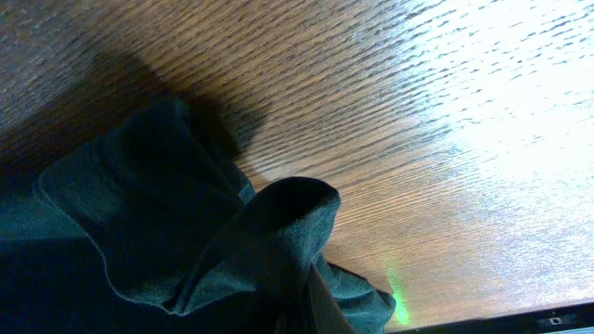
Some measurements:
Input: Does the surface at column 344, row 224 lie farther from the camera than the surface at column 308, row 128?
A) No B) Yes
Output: B
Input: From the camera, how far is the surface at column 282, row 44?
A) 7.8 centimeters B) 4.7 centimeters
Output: A
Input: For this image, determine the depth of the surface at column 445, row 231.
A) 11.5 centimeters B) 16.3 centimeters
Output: B
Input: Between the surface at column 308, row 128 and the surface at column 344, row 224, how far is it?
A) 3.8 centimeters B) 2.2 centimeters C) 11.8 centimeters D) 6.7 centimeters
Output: D
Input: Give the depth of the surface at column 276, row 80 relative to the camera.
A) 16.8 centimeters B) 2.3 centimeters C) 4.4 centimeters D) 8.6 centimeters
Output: D
